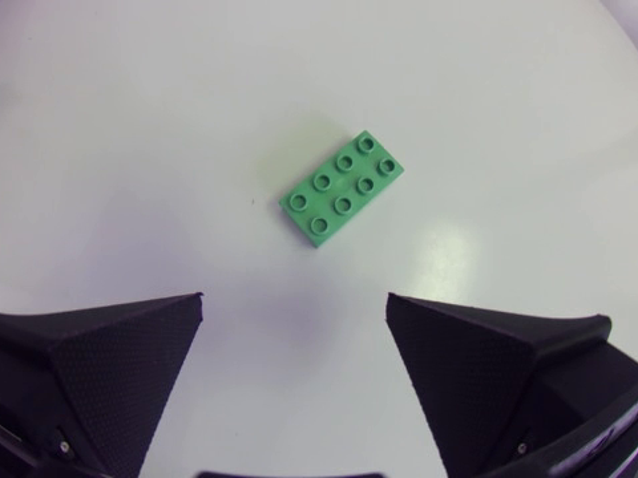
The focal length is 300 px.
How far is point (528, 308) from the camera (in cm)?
15.8
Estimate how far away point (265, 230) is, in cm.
17.4
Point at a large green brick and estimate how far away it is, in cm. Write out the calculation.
Position in the image: (342, 190)
Edges: (321, 165), (361, 210)
Size in pixels = √((361 − 321)² + (210 − 165)²) = 60 px
Actual size ≈ 3.1 cm
Distance = focal length × actual size / size in pixels = 300 × 3.1 / 60 = 15.5 cm
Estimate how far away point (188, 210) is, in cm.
17.8
